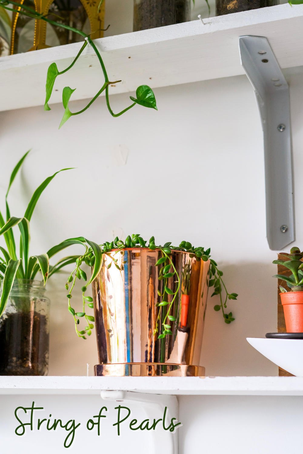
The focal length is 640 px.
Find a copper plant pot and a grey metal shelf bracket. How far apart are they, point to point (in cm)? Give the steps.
Copper plant pot: at (142, 314), depth ~ 71.1 cm
Grey metal shelf bracket: at (273, 137), depth ~ 82.6 cm
Gap across the image ~ 27.0 cm
Depth gap = 82.6 - 71.1 = 11.5 cm
Straight-line distance = sqrt(gap across the image**2 + depth gap**2) = sqrt(27.0**2 + 11.5**2) = 29.3 cm
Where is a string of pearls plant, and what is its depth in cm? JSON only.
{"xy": [163, 274], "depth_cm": 71.1}
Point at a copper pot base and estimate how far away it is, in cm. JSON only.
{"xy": [148, 370], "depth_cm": 69.5}
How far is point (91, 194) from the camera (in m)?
0.918
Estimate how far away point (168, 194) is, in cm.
87.9
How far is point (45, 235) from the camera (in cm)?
92.5
